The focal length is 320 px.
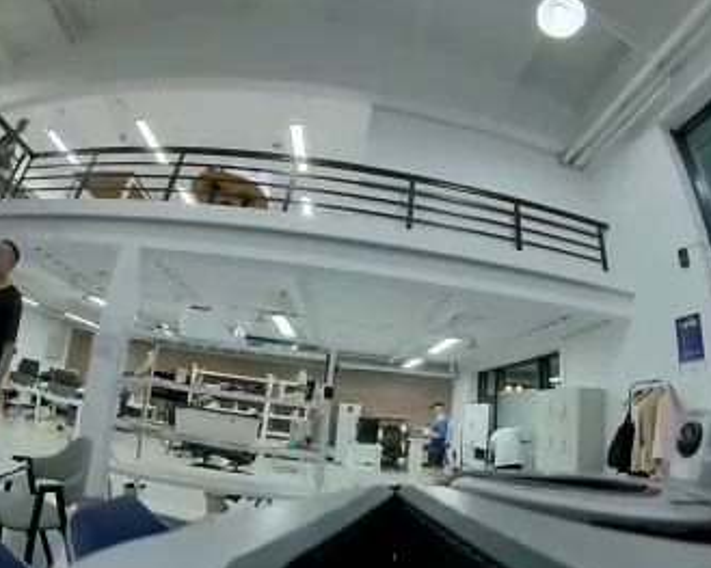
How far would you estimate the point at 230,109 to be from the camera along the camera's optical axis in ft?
17.205

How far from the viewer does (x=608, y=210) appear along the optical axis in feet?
11.784

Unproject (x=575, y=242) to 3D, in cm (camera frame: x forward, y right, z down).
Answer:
(342.4, 260.2, -56.3)

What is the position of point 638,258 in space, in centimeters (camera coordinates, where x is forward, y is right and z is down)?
(298.8, 320.7, -40.6)

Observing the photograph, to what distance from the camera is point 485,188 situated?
148.58 inches

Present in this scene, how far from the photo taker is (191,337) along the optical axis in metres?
2.697

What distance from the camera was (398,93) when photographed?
387.5 centimetres

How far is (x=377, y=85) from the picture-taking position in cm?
387.5

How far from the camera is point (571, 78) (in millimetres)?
3755

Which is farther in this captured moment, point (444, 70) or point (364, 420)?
point (364, 420)

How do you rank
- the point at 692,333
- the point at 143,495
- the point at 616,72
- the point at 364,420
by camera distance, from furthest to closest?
the point at 364,420
the point at 616,72
the point at 143,495
the point at 692,333

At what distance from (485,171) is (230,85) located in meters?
3.379

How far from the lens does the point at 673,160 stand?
2580 mm

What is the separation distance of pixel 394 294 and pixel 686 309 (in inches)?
126.70

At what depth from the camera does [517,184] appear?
12.617 ft

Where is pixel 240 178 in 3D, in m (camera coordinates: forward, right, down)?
(3.529, -1.255, -1.173)

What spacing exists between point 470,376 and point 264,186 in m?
5.324

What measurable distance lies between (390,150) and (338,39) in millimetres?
1762

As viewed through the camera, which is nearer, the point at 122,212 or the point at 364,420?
the point at 122,212

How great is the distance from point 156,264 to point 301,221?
2292mm

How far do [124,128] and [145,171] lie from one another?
2.956 m

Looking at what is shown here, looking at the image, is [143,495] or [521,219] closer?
[143,495]

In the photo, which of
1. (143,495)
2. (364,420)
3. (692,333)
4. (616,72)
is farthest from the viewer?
(364,420)
